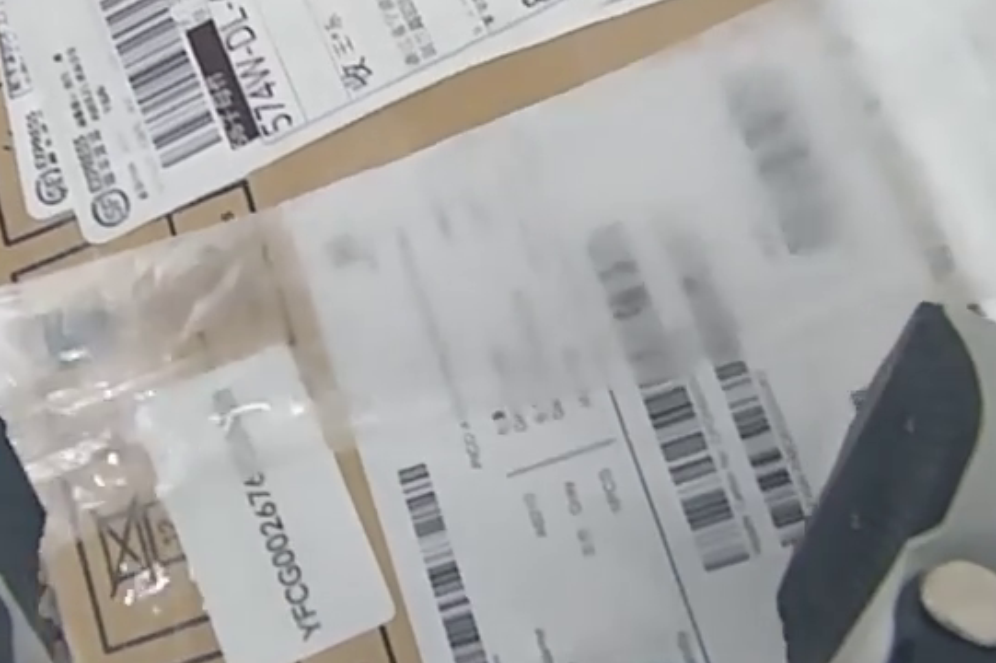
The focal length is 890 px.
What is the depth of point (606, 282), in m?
0.140
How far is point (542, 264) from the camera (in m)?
0.142
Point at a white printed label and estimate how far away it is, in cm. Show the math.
Position in the image: (278, 553)
Opposite edges: (207, 375), (316, 651)
Size in the image = sqrt((316 - 207)**2 + (651 - 375)**2) = 297 px
Physical size ~ 4.8 cm
Distance from the camera = focal length * physical size / size in the image = 890 * 4.8 / 297 = 14.4 cm
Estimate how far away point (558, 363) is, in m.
0.140
